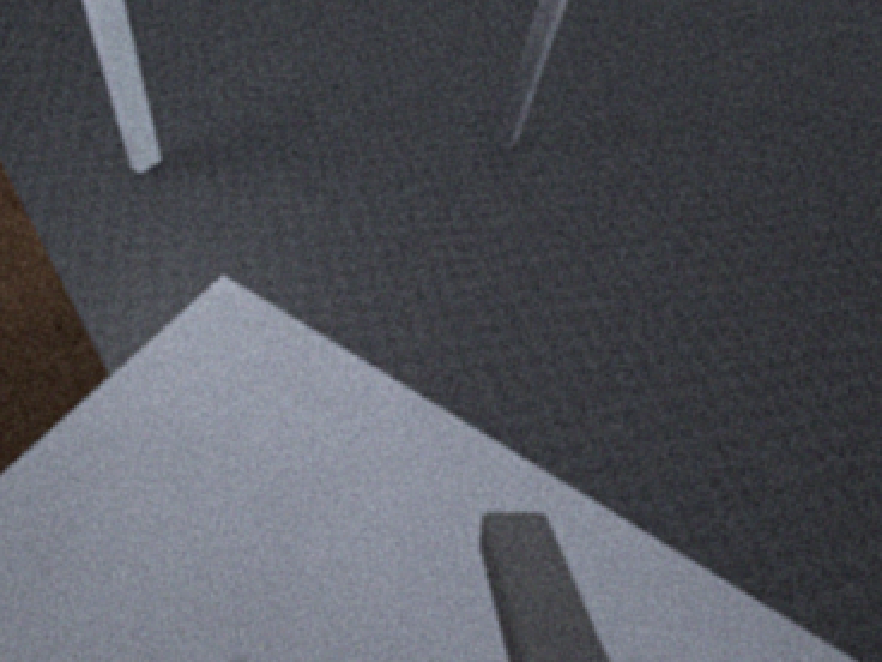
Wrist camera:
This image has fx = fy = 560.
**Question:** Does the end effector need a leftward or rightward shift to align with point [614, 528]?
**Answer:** right

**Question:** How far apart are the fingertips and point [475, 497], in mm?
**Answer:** 286

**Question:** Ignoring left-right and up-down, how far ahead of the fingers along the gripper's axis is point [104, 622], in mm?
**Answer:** 142

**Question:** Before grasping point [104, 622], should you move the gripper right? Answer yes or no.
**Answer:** No

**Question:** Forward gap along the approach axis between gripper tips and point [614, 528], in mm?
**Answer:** 196

